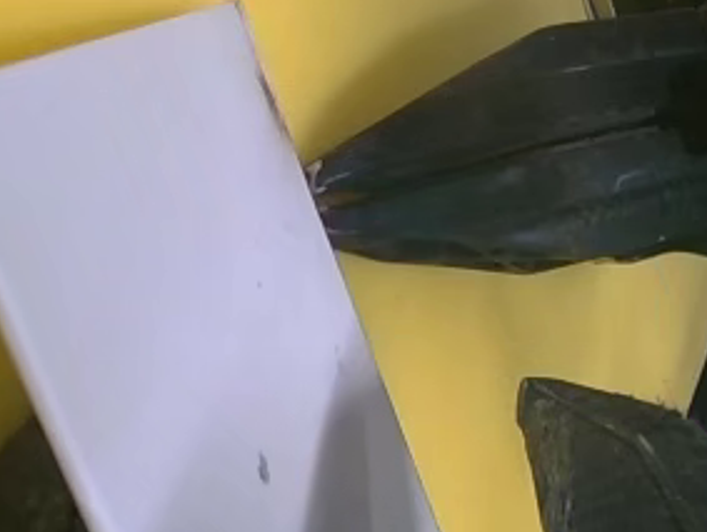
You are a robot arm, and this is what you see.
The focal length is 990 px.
Question: I'd like to know the distance between the point at column 565, row 221 and the point at column 358, row 510.
A) 5.3 cm B) 10.3 cm
Answer: A) 5.3 cm

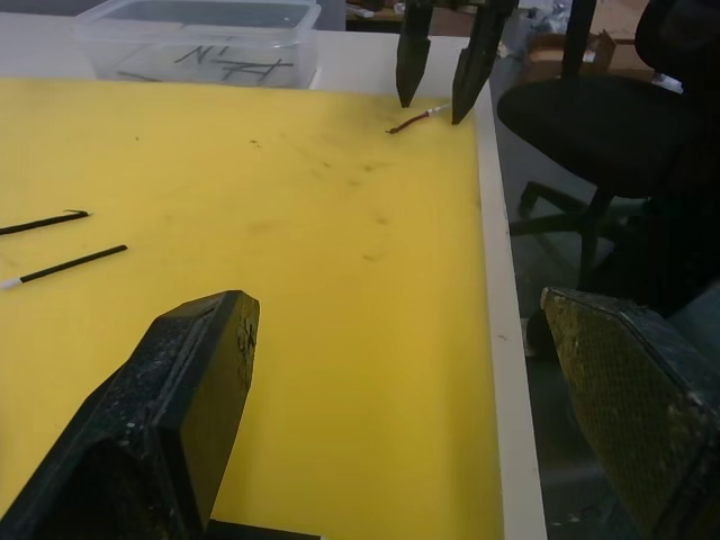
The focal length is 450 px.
Question: I'd like to know the distance between the point at column 648, row 156 and the point at column 416, row 390.
A) 136.2 cm B) 209.5 cm C) 88.5 cm
Answer: C) 88.5 cm

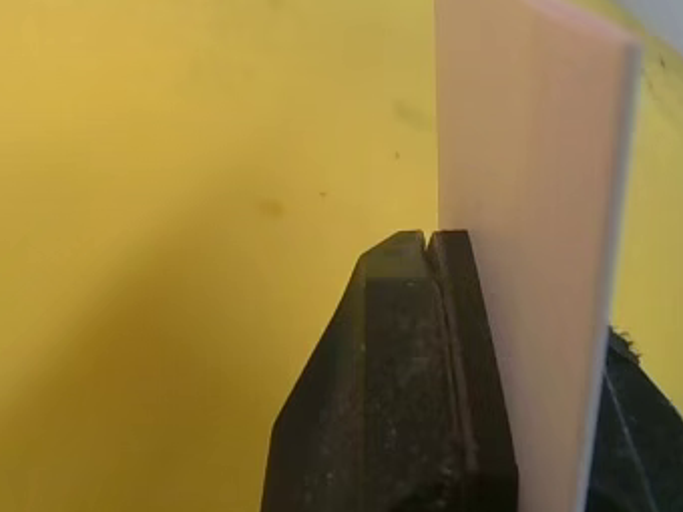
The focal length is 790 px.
Question: I'd like to know the distance between the point at column 679, row 352 and the point at column 388, row 268.
A) 17.8 cm B) 8.4 cm C) 4.0 cm D) 37.8 cm
Answer: A) 17.8 cm

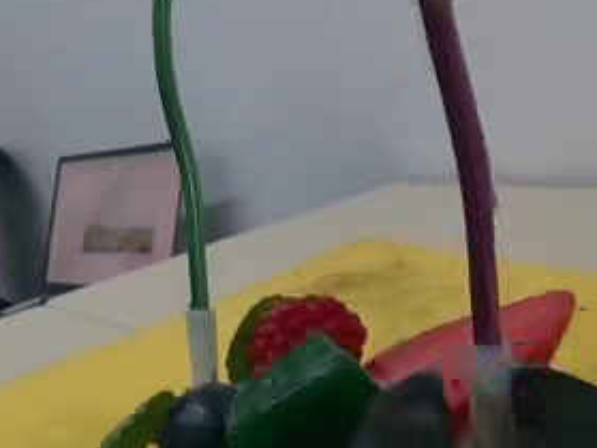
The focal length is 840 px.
Question: I'd like to know the distance between the point at column 274, row 444 and the point at column 97, row 226.
A) 288.3 cm B) 182.0 cm C) 114.9 cm D) 456.6 cm
Answer: C) 114.9 cm

